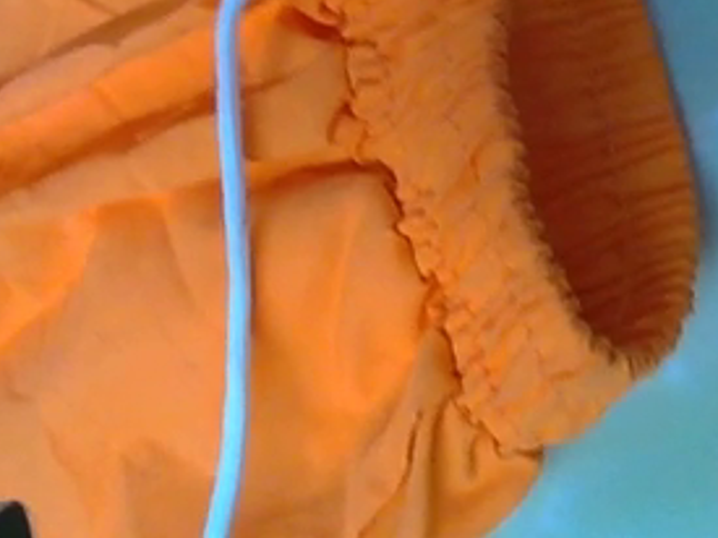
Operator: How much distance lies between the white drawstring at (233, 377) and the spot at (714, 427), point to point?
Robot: Approximately 9.4 cm
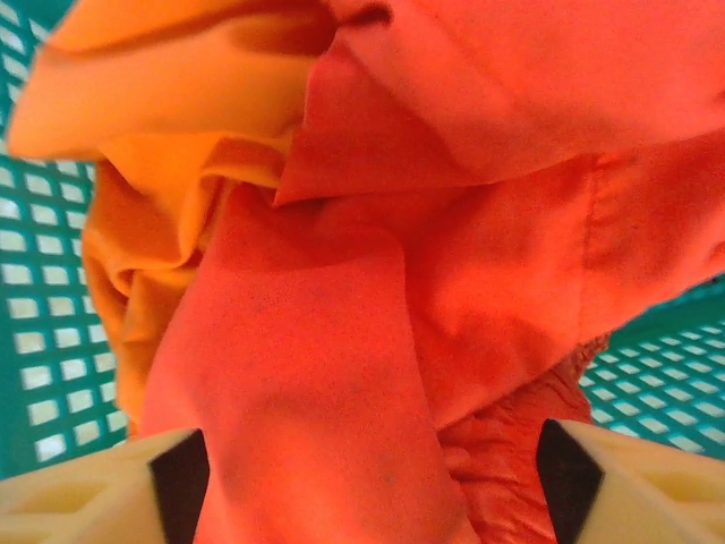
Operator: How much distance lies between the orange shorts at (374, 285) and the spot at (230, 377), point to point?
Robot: Approximately 4.6 cm
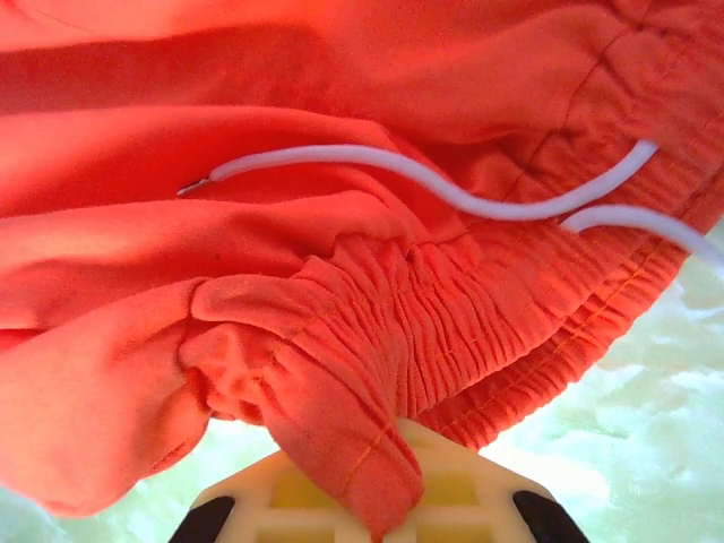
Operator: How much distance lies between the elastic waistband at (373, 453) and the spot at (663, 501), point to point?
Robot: Approximately 15.1 cm
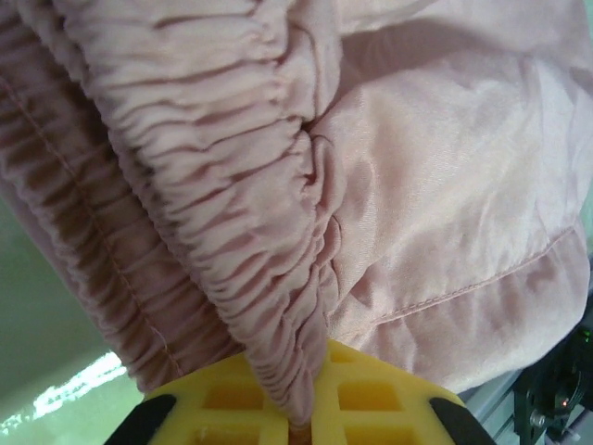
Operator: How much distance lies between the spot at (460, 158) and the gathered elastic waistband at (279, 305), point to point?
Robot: Approximately 11.2 cm
